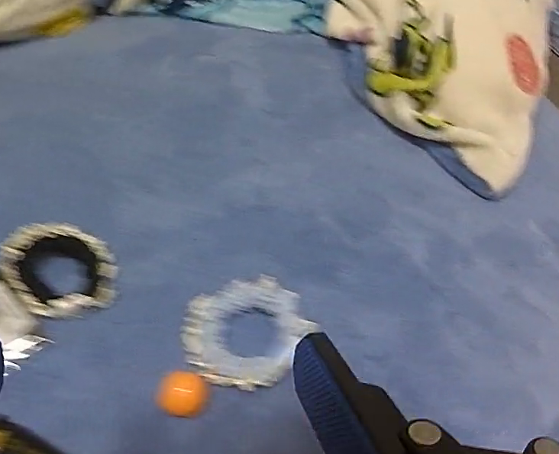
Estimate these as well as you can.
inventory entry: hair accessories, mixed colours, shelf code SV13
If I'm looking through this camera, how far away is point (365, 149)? 37.4 cm
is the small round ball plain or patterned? plain
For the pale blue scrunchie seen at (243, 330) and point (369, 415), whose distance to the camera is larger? the pale blue scrunchie seen at (243, 330)
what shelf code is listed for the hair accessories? shelf code SV13
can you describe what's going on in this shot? a few small things are lying on a blue fabric surface, including two ring-shaped scrunchies and an orange ball. printed fabric is bunched up along the top, and dark gripper parts poke in at the bottom.
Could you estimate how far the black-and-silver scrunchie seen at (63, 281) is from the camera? 27.5 cm
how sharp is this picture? it's a bit blurry, with soft edges on most things.
